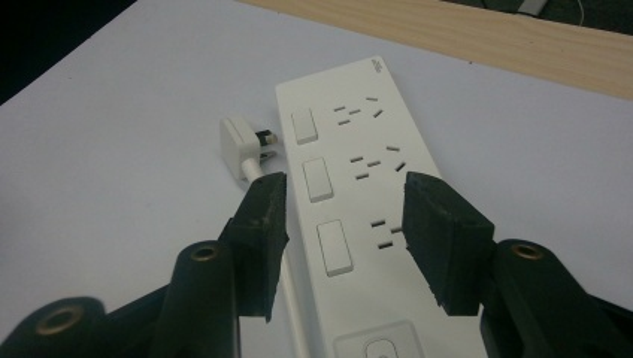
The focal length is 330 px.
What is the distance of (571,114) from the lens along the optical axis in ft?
0.709

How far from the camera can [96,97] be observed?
1.053 ft

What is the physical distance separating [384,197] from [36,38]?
0.495 metres

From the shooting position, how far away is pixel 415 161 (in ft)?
0.629

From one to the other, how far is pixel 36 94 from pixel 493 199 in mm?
441

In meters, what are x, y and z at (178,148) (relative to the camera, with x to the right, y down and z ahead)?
(-0.113, -0.025, 0.266)

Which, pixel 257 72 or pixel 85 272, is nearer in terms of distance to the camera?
pixel 85 272

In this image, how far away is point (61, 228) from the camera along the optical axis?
24.6 centimetres

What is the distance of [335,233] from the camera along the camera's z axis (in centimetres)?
17.8

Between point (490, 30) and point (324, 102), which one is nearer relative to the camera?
point (324, 102)

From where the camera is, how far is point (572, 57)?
0.860ft

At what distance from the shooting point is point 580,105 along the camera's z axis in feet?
0.716

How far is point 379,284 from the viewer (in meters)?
0.160

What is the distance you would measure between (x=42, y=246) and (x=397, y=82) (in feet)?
0.982

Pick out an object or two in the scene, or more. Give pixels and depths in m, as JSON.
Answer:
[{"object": "strip", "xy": [359, 202], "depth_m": 0.185}, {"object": "plug", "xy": [244, 146], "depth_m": 0.211}]

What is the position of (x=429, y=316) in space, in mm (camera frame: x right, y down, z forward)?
(52, 64, 149)

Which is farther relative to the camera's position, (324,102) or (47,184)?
(47,184)

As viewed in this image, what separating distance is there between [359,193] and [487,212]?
7.9 cm
